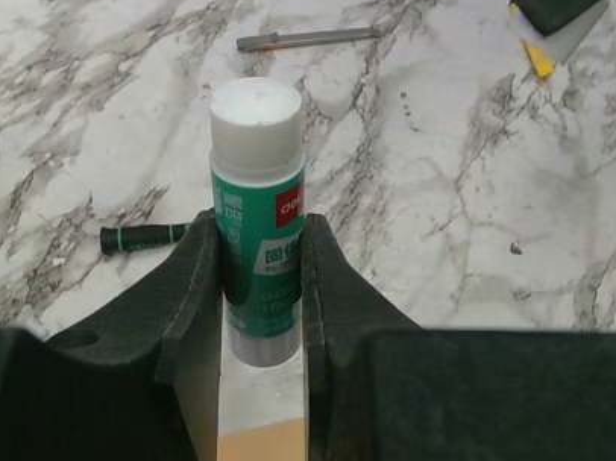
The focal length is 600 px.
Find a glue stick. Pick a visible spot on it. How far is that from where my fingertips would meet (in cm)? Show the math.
Where the fingertips would meet: at (266, 228), depth ≈ 14.9 cm
Glue stick: at (255, 111), depth ≈ 11.0 cm
Ahead = object depth − fingertip depth = 11.0 − 14.9 = -3.9 cm
Right of the fingertips ≈ 0.0 cm
Down from the fingertips ≈ -2.6 cm
Total distance = √(ahead² + right² + down²) = √((-3.9)² + 0.0² + (-2.6)²) = 4.7 cm
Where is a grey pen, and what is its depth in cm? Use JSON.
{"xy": [260, 43], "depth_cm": 52.9}
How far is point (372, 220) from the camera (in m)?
0.432
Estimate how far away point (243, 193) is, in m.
0.115
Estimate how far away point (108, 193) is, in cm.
44.7
